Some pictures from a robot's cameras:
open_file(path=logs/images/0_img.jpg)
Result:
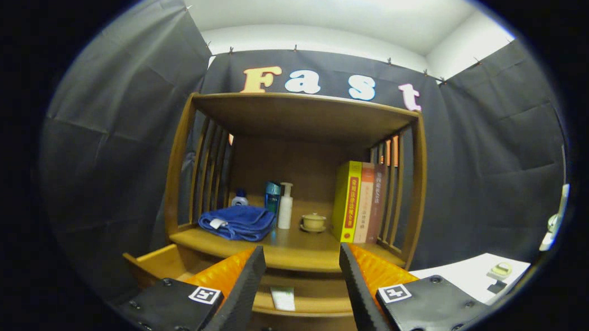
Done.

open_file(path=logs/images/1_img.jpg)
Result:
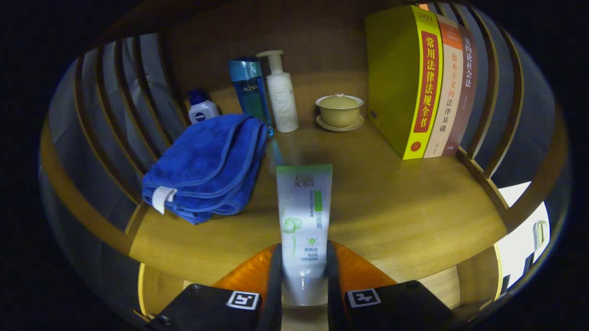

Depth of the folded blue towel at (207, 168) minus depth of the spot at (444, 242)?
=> 7.1 centimetres
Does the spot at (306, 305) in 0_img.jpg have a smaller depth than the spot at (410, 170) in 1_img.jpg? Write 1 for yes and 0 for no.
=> 0
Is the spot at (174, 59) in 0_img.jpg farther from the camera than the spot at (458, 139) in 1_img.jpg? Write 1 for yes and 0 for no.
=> 1
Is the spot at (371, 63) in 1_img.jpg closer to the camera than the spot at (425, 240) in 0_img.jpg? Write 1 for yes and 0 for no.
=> 1
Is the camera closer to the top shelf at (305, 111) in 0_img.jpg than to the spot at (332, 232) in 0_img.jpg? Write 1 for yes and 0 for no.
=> 1
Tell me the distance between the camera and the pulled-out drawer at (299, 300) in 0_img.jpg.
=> 31.2 centimetres
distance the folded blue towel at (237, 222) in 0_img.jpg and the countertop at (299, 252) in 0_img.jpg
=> 18.6 centimetres
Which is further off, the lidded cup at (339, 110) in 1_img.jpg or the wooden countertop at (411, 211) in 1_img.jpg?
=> The lidded cup
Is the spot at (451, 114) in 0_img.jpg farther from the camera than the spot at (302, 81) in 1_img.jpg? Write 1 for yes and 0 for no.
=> 1
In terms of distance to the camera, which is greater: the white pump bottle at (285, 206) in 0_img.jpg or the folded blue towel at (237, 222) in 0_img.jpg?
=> The white pump bottle
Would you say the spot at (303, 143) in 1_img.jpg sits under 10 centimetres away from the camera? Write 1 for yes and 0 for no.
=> 0
